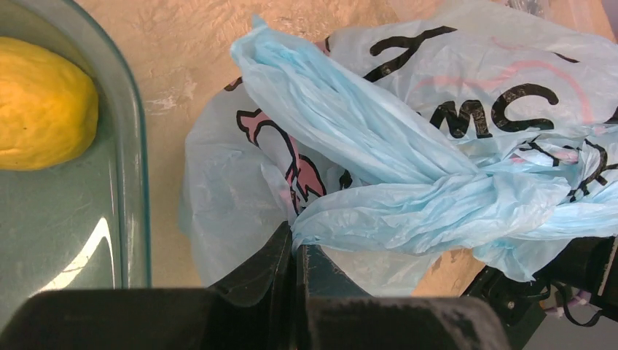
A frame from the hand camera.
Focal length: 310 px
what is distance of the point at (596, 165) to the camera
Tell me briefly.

Roughly 0.132 m from the viewpoint.

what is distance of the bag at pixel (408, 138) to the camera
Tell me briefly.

Roughly 0.124 m from the viewpoint.

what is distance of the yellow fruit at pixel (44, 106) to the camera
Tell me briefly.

Roughly 0.162 m from the viewpoint.

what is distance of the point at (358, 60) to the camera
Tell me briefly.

Roughly 0.140 m from the viewpoint.

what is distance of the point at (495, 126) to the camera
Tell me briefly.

Roughly 0.132 m from the viewpoint.

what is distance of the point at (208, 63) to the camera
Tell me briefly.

Roughly 0.247 m from the viewpoint.

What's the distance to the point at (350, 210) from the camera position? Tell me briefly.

About 0.113 m.

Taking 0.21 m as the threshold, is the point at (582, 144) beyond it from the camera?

No.

